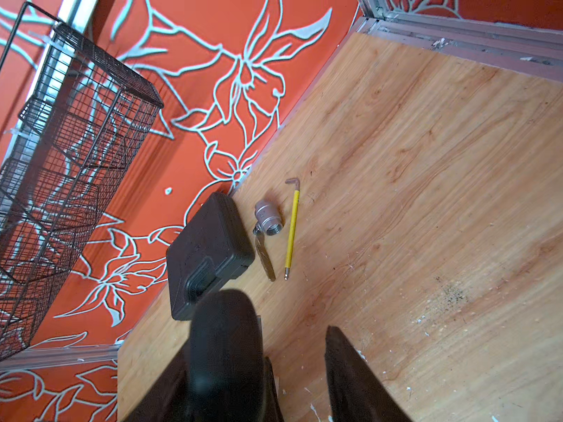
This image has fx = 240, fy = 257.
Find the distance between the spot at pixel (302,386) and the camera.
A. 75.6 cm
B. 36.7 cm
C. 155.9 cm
B
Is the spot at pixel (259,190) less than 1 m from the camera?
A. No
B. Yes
B
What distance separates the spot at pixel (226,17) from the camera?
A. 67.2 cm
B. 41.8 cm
B
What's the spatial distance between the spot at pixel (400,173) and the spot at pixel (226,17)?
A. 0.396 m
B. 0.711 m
A
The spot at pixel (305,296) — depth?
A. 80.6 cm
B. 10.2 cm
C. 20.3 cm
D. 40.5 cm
D
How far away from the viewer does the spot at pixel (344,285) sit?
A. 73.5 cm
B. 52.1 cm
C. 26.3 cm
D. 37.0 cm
D
